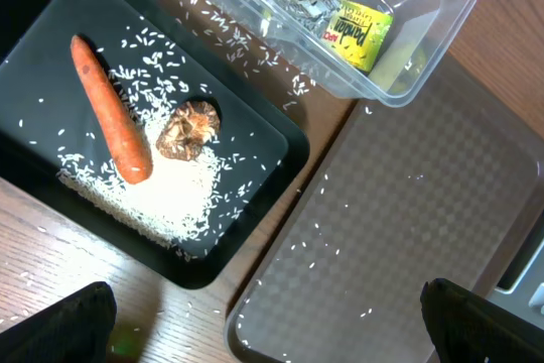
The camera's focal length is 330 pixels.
Q1. distance left right from fingers to the shallow black tray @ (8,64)?
A1. Left 224 millimeters

Q2. How far is it, along the gripper's heading, from the fingertips to the yellow-green wrapper?
A2. About 290 millimeters

Q3. What's the left-right separation from the fingertips to the yellow-green wrapper?
A3. Right 90 millimeters

